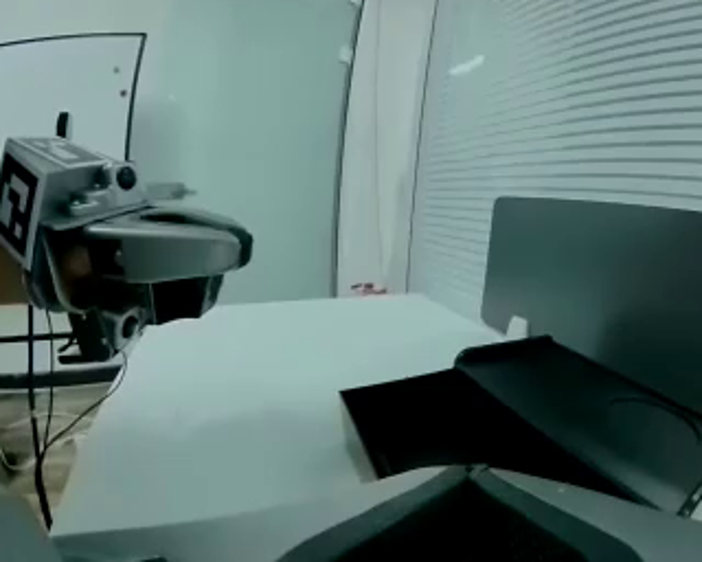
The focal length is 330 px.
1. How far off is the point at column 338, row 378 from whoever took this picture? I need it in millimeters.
424mm
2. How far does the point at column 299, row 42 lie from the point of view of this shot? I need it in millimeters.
1509mm
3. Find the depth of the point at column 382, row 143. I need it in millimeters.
1697mm
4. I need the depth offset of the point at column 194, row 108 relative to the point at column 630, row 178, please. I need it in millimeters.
1159mm
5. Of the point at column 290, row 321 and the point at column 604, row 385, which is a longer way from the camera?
the point at column 290, row 321
